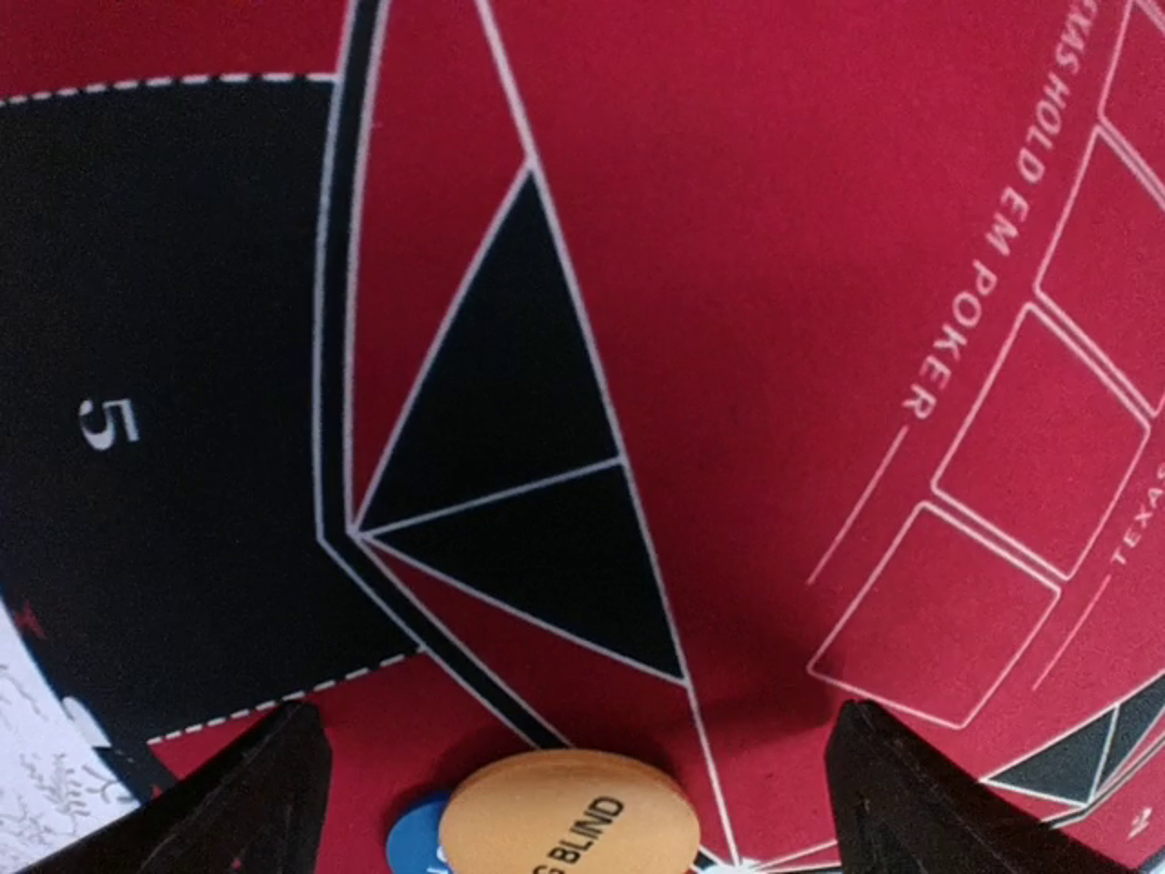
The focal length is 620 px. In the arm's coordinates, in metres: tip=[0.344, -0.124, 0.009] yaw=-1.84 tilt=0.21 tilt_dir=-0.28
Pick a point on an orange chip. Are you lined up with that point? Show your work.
Orange chip: pixel (552, 811)
Spot straight below the gripper: (578, 737)
Error right in the image ≈ -0.005 m
Error up in the image ≈ -0.016 m
Image right, in the arm's axes = (cos(yaw), sin(yaw)) = (cos(-1.84), sin(-1.84)) = (-0.266, -0.964)
Image up, in the arm's axes = (-sin(yaw), cos(yaw)) = (0.964, -0.266)
Move = error right × image right + error up × image up = -0.005 × (-0.266, -0.964) + (-0.016) × (0.964, -0.266) = (-0.014, 0.009) m
New position = tip + move = (0.344, -0.124) + (-0.014, 0.009) = (0.330, -0.115) m
Distance to move = √((-0.014)² + 0.009²) = 0.017 m
Lined up (within 0.02 m)? 0.017 < 0.02, so yes
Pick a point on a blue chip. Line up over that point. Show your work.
Blue chip: pixel (414, 838)
Spot straight below the gripper: (578, 737)
Error right in the image ≈ -0.033 m
Error up in the image ≈ -0.032 m
Image right, in the arm's axes = (cos(yaw), sin(yaw)) = (cos(-1.84), sin(-1.84)) = (-0.266, -0.964)
Image up, in the arm's axes = (-sin(yaw), cos(yaw)) = (0.964, -0.266)
Move = error right × image right + error up × image up = -0.033 × (-0.266, -0.964) + (-0.032) × (0.964, -0.266) = (-0.022, 0.040) m
New position = tip + move = (0.344, -0.124) + (-0.022, 0.040) = (0.322, -0.084) m
Distance to move = √((-0.022)² + 0.040²) = 0.046 m
Lined up before the move (within 0.02 m)? 0.046 ≥ 0.02, so no
